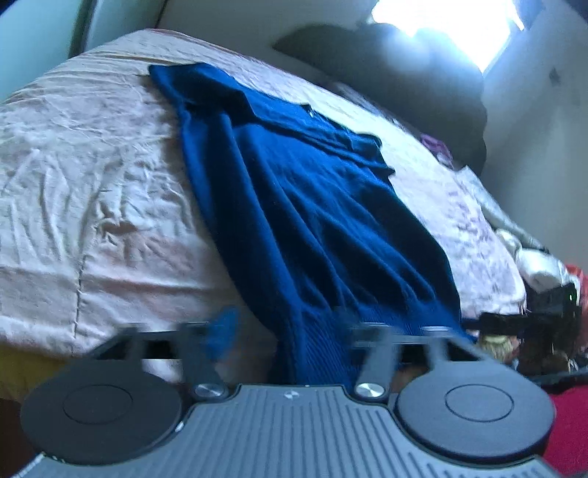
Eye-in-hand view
the pink bed sheet at (92, 183) depth estimate (inches):
7
the dark blue garment at (312, 205) compared to pixel (96, 273), nearer:
pixel (96, 273)
distance camera to pixel (260, 346) (inches):
6
farther from camera (pixel (92, 309) vs pixel (477, 56)):
pixel (477, 56)
pixel (160, 259) distance from viewpoint (inches):
7
pixel (65, 332) depth from viewpoint (inches):
4
